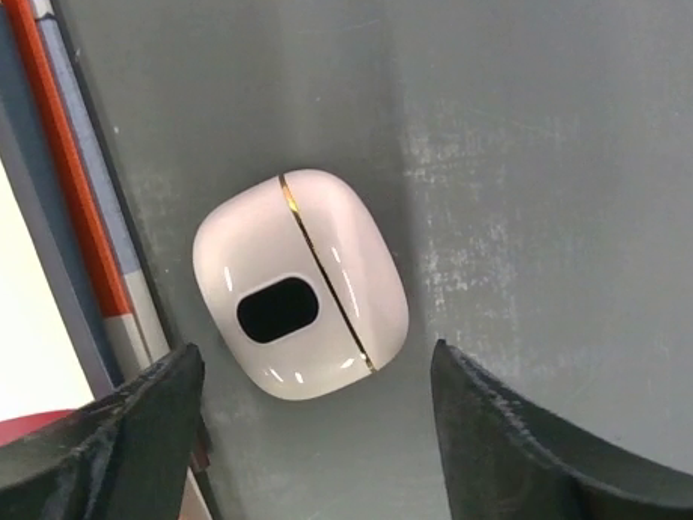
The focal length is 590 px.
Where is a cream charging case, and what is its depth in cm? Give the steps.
Location: (299, 284)
Edge pixels: (253, 189), (350, 383)
Apparent span = √((350 - 253)² + (383 - 189)²) = 217 px
Real span ≈ 4.9 cm
Depth = focal length · real span / apparent span = 590 · 4.9 / 217 = 13.3 cm
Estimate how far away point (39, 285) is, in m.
0.150
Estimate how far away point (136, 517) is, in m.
0.099
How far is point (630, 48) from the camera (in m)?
0.147
